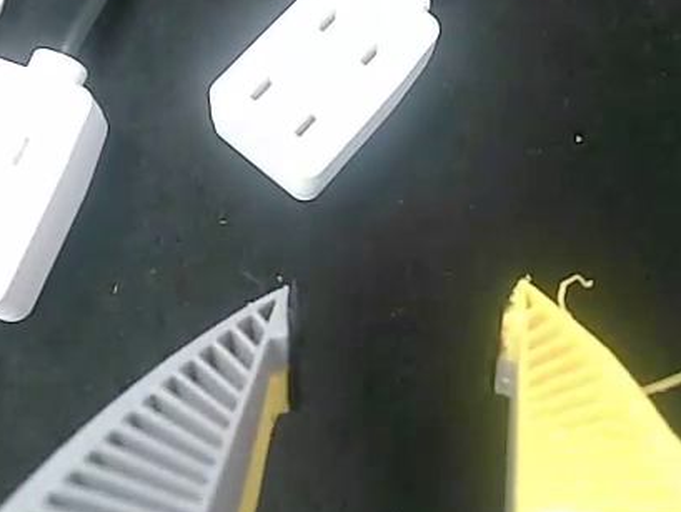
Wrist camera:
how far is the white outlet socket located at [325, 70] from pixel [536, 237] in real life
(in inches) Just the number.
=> 2.4
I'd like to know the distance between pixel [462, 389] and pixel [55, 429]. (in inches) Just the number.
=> 3.3
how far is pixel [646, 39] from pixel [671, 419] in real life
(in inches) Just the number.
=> 3.7
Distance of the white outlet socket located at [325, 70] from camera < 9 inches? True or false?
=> True
